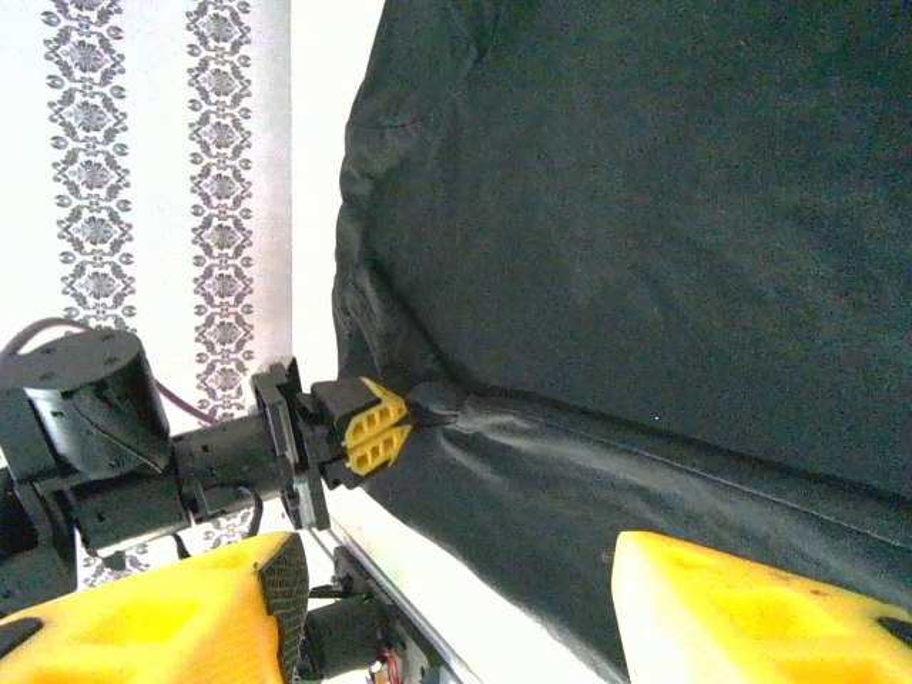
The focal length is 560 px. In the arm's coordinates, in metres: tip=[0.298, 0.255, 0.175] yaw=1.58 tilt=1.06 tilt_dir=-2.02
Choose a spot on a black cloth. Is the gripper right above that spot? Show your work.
Black cloth: pixel (631, 213)
Where the gripper would land: (878, 442)
Error right in the image: about -0.098 m
Error up in the image: about 0.088 m
Image right, in the arm's axes = (cos(yaw), sin(yaw)) = (cos(1.58), sin(1.58)) = (-0.009, 1.000)
Image up, in the arm's axes = (-sin(yaw), cos(yaw)) = (-1.000, -0.009)
Move = error right * image right + error up * image up = -0.098 * (-0.009, 1.000) + 0.088 * (-1.000, -0.009) = (-0.087, -0.099) m
Target = tip + move = (0.298, 0.255) + (-0.087, -0.099) = (0.211, 0.156) m
Distance to move = sqrt((-0.087)^2 + (-0.099)^2) = 0.132 m
Lined up (within 0.02 m)? 0.132 >= 0.02, so no
